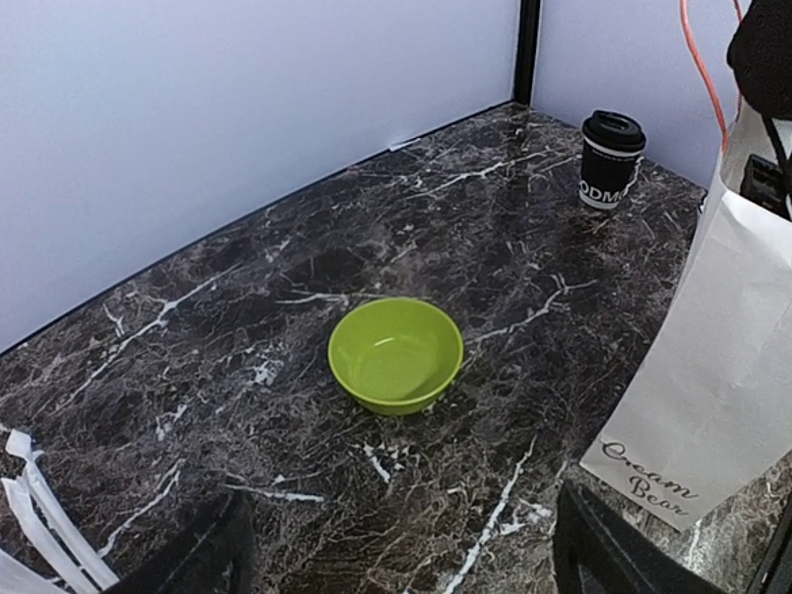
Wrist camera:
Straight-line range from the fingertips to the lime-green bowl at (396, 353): 33.3 cm.
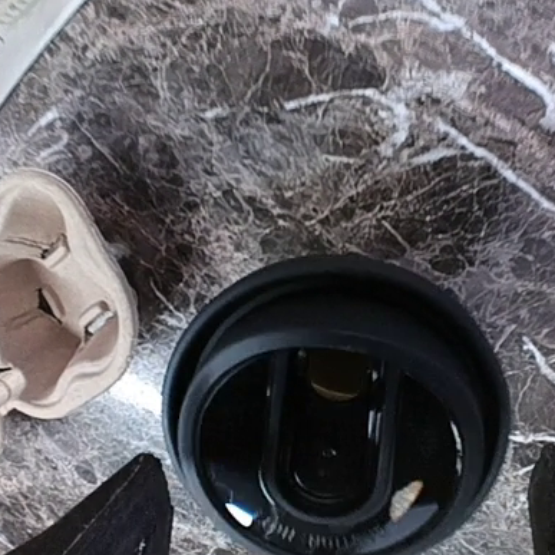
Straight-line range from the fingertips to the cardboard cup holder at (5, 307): 21.1 cm.
